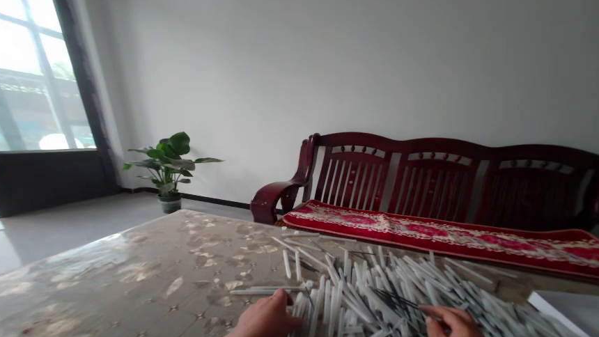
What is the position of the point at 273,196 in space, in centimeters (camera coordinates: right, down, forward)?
(-12.2, 18.2, 106.8)

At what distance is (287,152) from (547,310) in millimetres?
1683

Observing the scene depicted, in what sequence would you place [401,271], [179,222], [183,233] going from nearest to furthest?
[401,271]
[183,233]
[179,222]

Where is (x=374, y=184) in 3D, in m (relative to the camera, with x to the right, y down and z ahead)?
(0.497, 0.144, 1.401)

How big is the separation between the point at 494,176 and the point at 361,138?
0.84m

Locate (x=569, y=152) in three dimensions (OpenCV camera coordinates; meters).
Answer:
(1.462, -0.121, 1.084)

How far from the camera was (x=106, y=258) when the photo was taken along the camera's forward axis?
55.3 centimetres

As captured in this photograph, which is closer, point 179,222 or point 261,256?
point 261,256

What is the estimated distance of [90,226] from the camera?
1752 mm

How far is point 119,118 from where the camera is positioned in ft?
7.37

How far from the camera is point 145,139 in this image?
2.18 metres

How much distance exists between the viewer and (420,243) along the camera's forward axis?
2.783ft

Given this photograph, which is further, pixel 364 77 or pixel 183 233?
pixel 364 77

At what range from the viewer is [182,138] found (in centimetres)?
174.8

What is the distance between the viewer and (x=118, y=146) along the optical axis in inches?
92.53

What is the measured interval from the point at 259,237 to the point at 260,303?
0.36 meters

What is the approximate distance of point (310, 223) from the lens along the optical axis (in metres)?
1.01

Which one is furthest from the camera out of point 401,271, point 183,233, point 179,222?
point 179,222

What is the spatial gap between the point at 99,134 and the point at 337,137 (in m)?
2.37

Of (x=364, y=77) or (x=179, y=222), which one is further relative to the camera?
(x=364, y=77)

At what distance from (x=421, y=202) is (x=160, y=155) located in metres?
1.88

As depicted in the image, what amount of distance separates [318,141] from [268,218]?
765mm

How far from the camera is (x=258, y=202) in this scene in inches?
41.03
